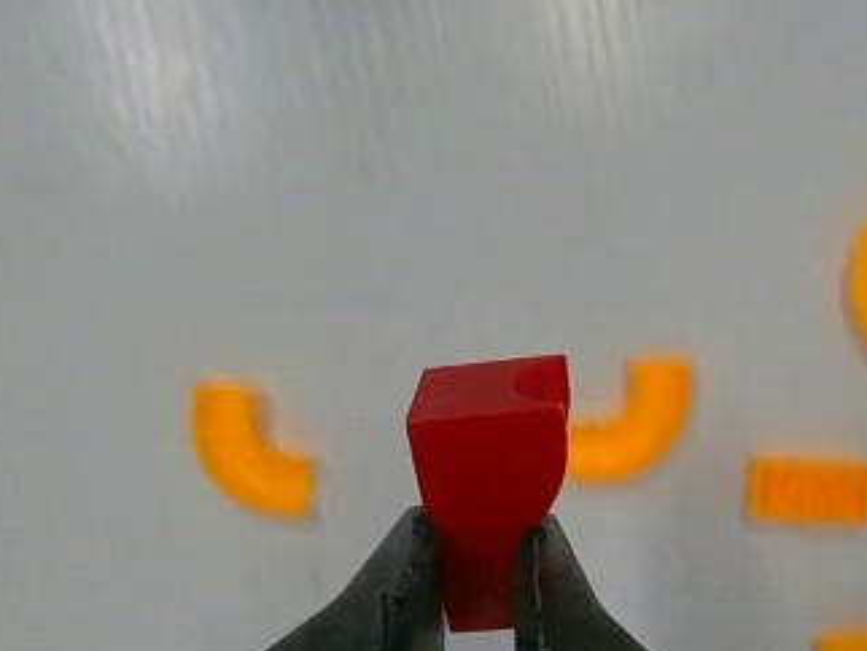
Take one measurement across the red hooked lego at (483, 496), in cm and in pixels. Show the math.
Actual size ≈ 1.7 cm
Edge pixels: (422, 502), (559, 489)
Size in the image = sqrt((559 - 422)^2 + (502 - 489)^2) = 138 px
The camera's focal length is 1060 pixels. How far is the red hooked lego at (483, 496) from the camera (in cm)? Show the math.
Depth = focal length * actual size / size in the image = 1060 * 1.7 / 138 = 13.1 cm
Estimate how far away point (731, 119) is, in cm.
26.9
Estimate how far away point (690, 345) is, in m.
0.278
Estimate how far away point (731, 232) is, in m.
0.274
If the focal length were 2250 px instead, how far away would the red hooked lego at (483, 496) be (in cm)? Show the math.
Depth = focal length * actual size / size in the image = 2250 * 1.7 / 138 = 27.7 cm
